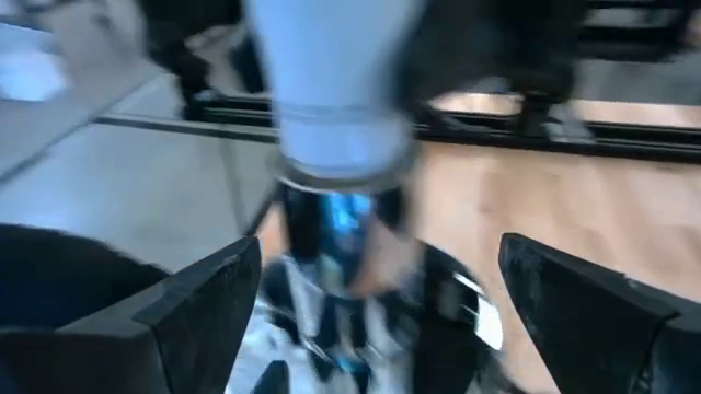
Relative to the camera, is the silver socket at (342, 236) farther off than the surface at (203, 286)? yes
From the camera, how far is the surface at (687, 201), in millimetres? 462
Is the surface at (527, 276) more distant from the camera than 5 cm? yes
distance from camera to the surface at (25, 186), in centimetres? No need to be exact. 174
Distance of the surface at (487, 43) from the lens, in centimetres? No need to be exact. 10
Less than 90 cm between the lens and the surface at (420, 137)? yes
